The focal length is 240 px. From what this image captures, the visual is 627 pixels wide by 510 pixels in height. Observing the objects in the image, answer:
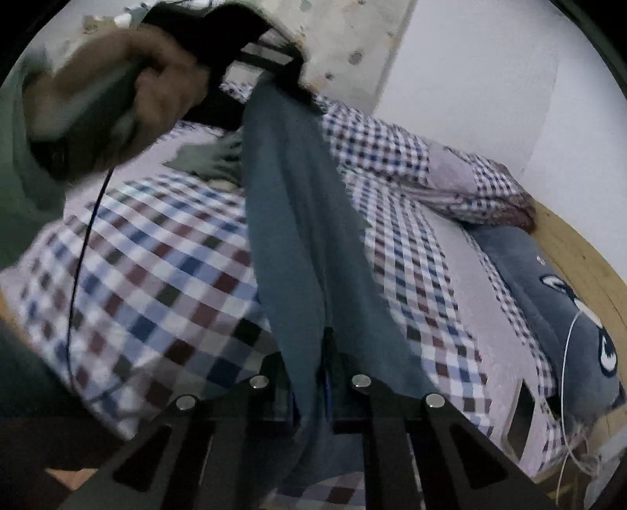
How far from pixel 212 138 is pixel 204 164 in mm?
379

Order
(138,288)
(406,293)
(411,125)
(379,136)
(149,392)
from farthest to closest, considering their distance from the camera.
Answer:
(411,125), (379,136), (406,293), (138,288), (149,392)

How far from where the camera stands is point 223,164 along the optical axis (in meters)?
0.489

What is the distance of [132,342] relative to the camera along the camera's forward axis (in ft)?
0.650

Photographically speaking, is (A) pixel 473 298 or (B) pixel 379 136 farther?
(B) pixel 379 136

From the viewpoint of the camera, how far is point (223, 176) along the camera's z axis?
0.488 meters

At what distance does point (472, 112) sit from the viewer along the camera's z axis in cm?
90.1

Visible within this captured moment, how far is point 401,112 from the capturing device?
104.5 cm

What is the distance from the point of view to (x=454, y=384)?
0.280 m

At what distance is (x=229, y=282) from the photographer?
296 mm

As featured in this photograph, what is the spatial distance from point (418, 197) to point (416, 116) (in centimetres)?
59.4

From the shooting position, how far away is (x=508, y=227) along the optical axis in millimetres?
812

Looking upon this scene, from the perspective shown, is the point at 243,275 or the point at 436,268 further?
the point at 436,268

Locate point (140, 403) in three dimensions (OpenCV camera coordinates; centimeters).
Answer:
(-15.7, 12.1, 16.0)

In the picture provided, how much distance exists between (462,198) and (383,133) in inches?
16.73

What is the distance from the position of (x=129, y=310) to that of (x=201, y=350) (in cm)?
10.4

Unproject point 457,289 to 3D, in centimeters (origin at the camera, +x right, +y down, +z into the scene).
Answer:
(36.2, 4.0, 51.0)
